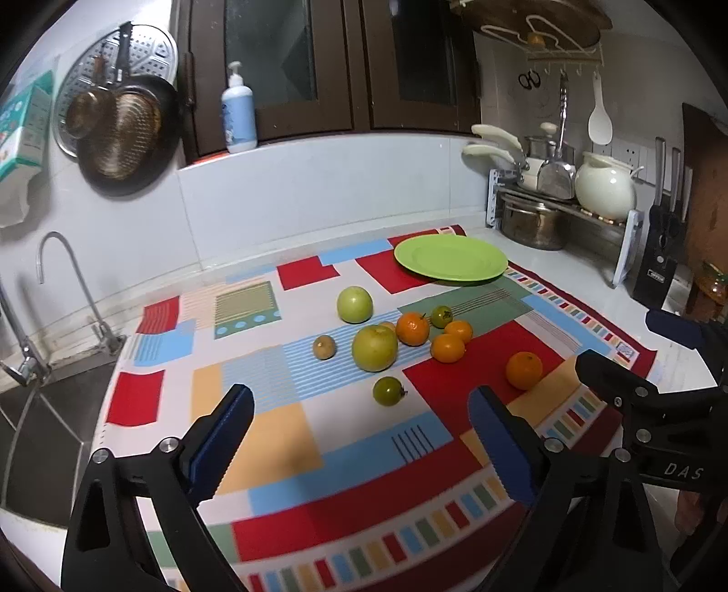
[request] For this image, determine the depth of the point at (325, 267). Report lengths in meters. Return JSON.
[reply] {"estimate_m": 0.528}
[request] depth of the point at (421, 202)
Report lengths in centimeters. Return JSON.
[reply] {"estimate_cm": 61.3}
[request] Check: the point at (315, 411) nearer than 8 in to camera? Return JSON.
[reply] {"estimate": false}
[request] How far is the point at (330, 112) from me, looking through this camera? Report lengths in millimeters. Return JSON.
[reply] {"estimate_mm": 489}
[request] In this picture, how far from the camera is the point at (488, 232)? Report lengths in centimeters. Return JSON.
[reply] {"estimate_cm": 67.3}
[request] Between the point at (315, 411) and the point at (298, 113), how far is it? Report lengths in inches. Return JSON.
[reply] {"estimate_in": 21.8}
